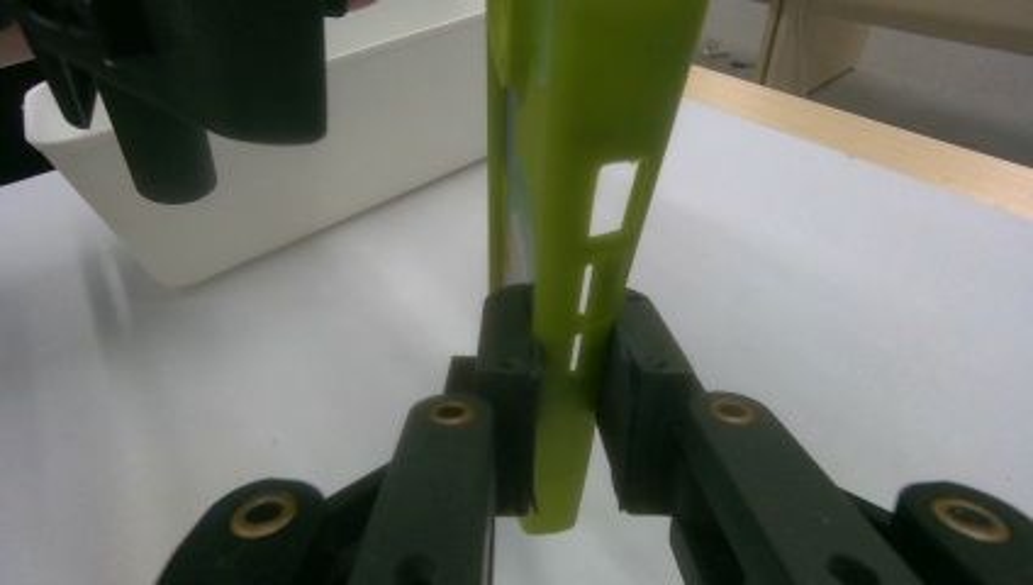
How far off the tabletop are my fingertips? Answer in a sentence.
To bring its tips level with the tabletop, the hand must descend 10.3 centimetres.
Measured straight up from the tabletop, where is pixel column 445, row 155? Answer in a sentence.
Pixel column 445, row 155 is 1.9 centimetres above the tabletop.
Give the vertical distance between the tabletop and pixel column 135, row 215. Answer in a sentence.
Relative to the tabletop, the height of pixel column 135, row 215 is 5.1 centimetres.
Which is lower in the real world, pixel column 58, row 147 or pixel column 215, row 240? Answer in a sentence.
The one that's lower is pixel column 215, row 240.
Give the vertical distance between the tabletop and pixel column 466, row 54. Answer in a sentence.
Pixel column 466, row 54 is 7.5 centimetres above the tabletop.
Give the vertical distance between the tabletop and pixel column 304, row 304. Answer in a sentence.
Relative to the tabletop, the height of pixel column 304, row 304 is 0.0 centimetres.
